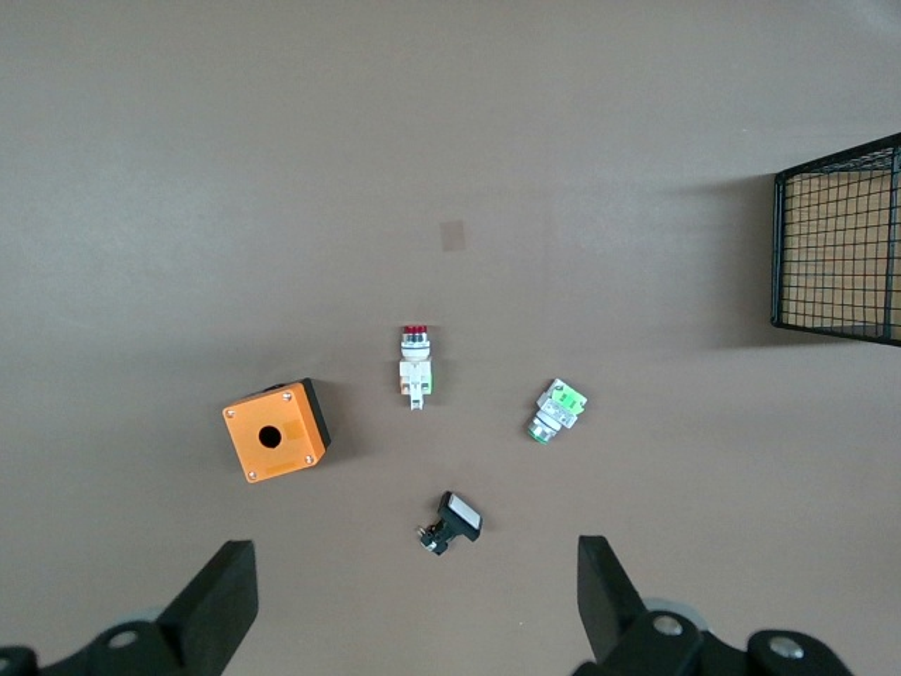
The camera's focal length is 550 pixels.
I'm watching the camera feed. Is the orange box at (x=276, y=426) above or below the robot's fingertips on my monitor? above
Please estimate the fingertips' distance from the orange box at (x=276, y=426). 38.4 cm
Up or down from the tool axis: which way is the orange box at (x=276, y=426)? down
